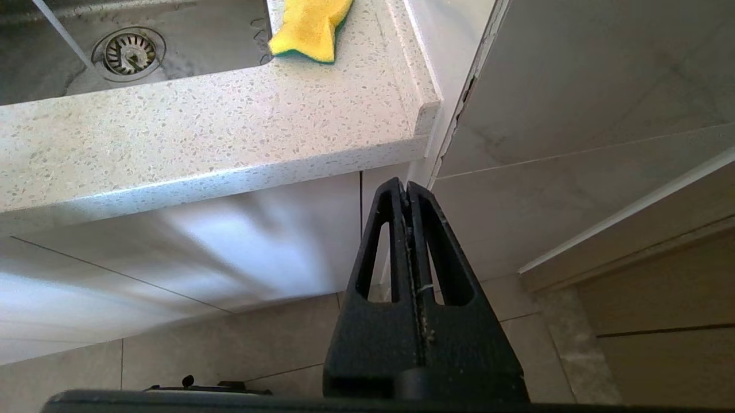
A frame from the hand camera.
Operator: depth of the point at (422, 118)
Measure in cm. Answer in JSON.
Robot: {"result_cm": 26.9}
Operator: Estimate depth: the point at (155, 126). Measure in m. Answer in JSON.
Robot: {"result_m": 0.277}
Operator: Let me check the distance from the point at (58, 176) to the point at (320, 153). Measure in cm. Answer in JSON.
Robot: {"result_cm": 18.9}
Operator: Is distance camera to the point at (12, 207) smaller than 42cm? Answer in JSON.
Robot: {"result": true}
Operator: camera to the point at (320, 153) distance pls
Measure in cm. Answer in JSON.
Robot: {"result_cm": 26.6}
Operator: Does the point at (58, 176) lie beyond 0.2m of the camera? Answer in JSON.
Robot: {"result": true}
